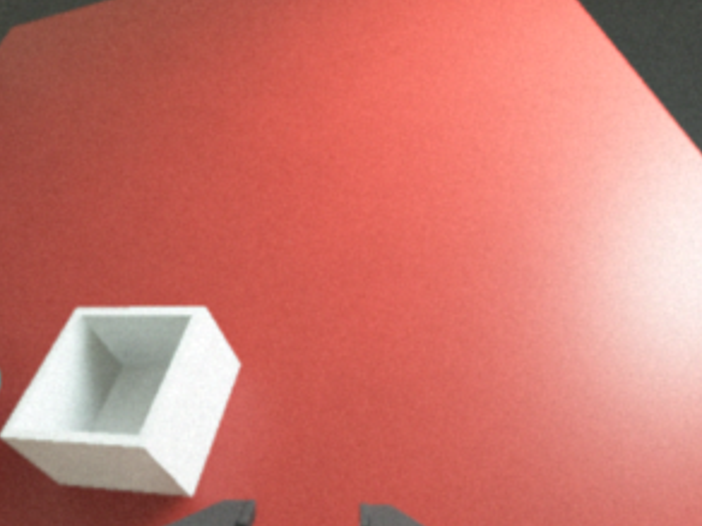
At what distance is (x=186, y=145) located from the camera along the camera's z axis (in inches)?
25.88

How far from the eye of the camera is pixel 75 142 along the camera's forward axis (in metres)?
0.719

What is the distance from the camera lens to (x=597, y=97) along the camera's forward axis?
1.809ft

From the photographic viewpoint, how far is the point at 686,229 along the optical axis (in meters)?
0.423

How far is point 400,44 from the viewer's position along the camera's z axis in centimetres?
70.5

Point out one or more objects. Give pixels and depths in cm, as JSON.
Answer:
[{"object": "bin", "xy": [119, 395], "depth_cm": 42.9}]

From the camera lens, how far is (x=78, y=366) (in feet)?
1.327

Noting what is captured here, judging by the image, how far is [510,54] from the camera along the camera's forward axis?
0.636 m

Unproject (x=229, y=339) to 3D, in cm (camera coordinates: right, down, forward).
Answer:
(-8.8, 5.6, 44.7)

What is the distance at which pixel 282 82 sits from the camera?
0.705 m

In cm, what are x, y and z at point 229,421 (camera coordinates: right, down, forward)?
(-7.8, 10.3, 39.6)
